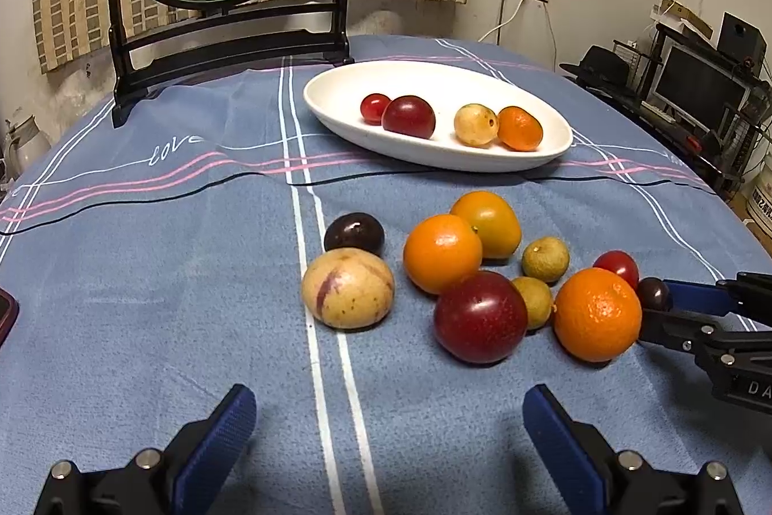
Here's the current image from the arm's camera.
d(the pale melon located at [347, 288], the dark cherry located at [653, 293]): 16.7 centimetres
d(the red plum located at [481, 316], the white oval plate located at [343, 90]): 30.3 centimetres
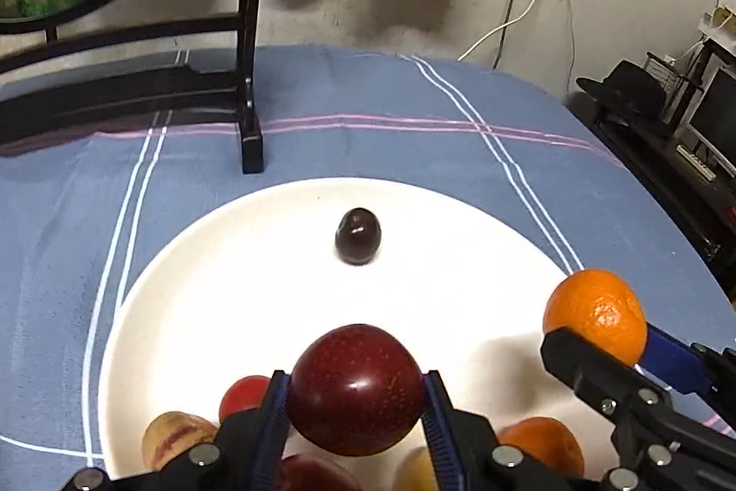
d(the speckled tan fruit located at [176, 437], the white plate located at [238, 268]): 11.0 centimetres
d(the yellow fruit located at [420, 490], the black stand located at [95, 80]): 37.0 centimetres
